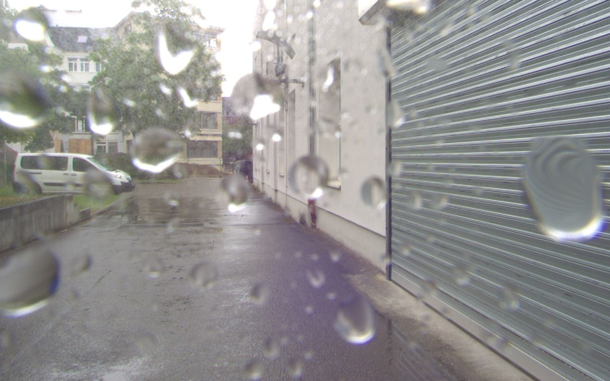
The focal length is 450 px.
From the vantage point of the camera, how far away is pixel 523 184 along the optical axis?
11.0ft

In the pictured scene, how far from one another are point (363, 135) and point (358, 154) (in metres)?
0.35

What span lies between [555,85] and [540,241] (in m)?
1.02

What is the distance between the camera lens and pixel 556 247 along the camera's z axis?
3.11m

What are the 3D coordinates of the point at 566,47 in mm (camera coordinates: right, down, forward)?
(1659, -877, 2966)

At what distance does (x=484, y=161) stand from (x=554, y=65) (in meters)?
1.01

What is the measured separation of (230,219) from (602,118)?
10353 millimetres

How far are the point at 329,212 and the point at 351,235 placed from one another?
1592mm

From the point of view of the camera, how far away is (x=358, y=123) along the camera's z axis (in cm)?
712

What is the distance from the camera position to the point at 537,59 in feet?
10.6

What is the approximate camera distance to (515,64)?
3.40m

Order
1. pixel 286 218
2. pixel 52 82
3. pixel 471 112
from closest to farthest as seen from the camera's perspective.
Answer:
1. pixel 471 112
2. pixel 52 82
3. pixel 286 218

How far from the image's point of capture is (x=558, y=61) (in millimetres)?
2992

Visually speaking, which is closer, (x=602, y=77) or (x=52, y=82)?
(x=602, y=77)

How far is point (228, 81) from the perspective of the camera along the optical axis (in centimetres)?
3748

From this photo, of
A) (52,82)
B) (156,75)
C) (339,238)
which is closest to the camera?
(339,238)

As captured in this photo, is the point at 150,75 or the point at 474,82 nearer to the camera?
the point at 474,82

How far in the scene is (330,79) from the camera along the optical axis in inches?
379

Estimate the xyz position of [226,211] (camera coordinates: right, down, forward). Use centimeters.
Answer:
(-249, 63, 1415)

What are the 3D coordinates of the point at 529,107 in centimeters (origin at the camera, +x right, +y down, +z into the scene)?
(158, -57, 329)

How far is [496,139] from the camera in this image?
365 centimetres

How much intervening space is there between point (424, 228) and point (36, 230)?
7604mm

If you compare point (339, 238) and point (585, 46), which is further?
point (339, 238)
